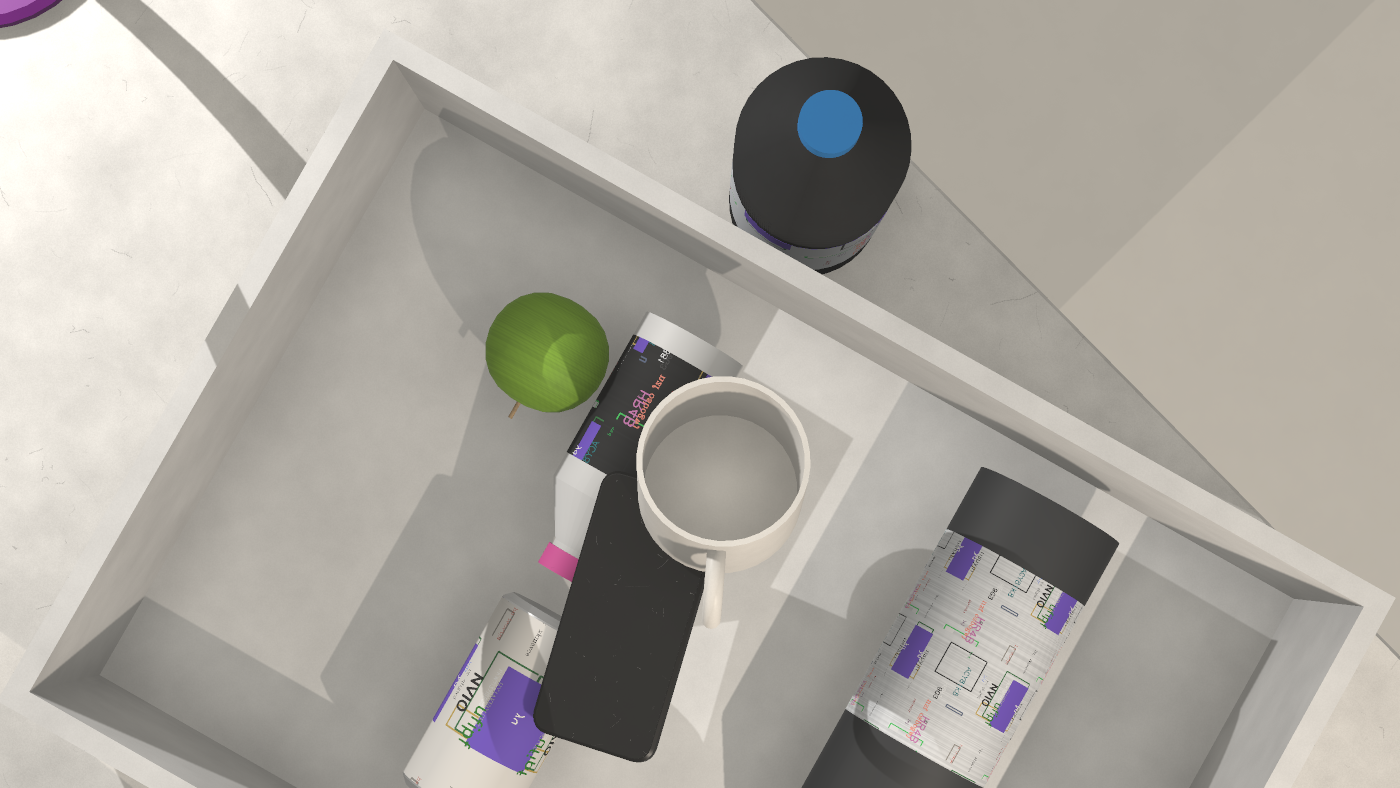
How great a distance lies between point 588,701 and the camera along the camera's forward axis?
1.50 meters

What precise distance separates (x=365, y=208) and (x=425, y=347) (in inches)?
3.43

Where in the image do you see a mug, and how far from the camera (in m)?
(721, 478), 1.497 m

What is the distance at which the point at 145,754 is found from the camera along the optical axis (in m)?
1.43

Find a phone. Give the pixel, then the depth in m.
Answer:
(619, 633), 1.504 m

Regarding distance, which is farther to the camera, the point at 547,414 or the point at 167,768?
the point at 547,414

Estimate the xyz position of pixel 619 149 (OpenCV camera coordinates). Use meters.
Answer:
(-0.047, -0.142, 1.603)

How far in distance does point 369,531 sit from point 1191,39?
48.52 inches

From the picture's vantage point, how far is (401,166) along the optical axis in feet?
5.25

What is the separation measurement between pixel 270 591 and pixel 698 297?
0.30 meters

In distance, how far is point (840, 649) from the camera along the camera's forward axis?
62.43 inches

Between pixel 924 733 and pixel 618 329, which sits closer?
pixel 924 733

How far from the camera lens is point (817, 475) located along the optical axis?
1.59 meters

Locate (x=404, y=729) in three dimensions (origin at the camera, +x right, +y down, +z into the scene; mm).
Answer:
(-169, 192, 1583)

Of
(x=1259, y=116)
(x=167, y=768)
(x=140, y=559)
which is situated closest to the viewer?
(x=167, y=768)

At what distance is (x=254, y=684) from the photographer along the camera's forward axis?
1.58 metres

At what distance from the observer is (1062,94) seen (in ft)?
8.38

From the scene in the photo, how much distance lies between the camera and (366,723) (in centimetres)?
158.3
